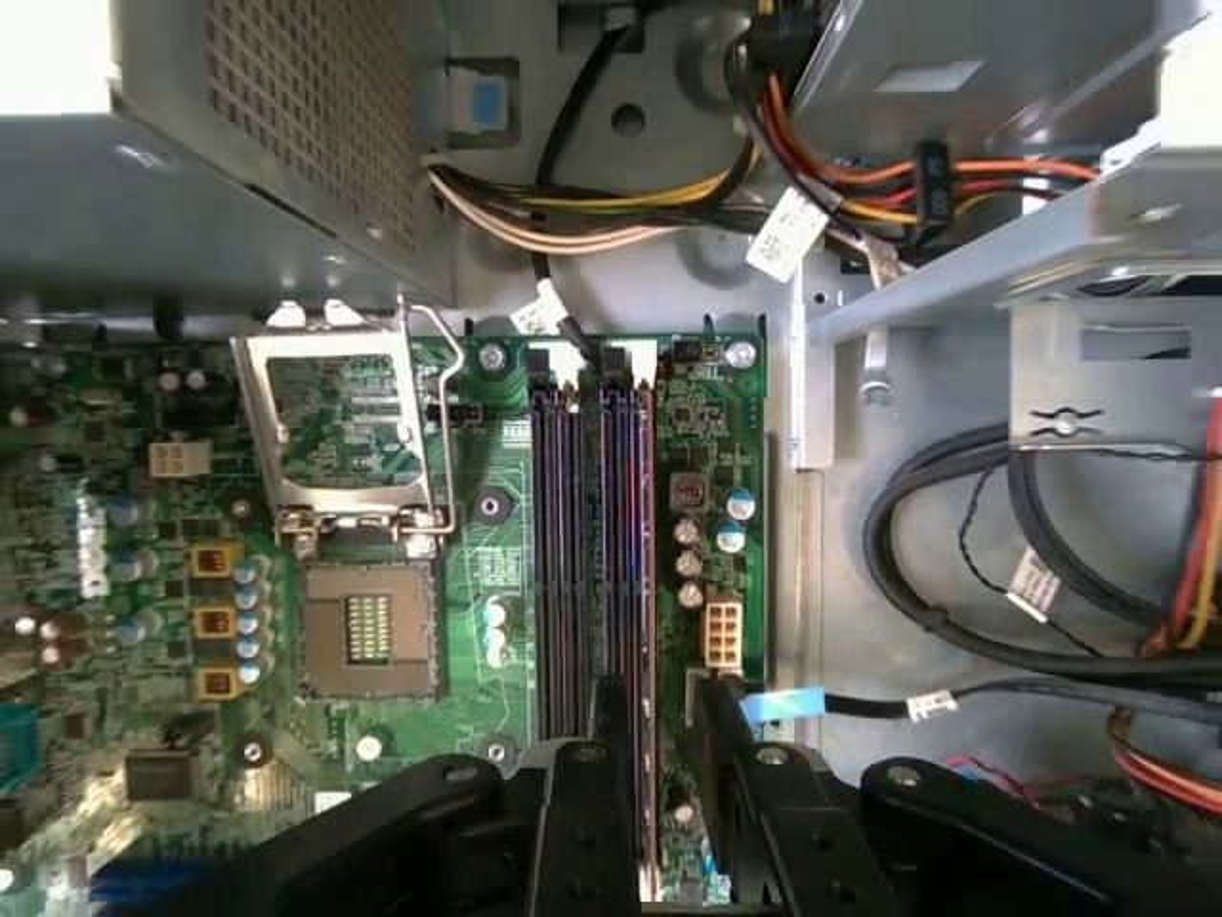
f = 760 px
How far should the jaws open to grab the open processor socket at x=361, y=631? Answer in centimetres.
roughly 3.9 centimetres

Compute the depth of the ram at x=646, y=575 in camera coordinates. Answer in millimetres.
roughly 212 millimetres

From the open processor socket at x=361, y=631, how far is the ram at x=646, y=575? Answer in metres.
roughly 0.087 metres

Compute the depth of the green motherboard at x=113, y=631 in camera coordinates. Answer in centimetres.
roughly 22.7 centimetres

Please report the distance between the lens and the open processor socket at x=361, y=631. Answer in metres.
roughly 0.225 metres

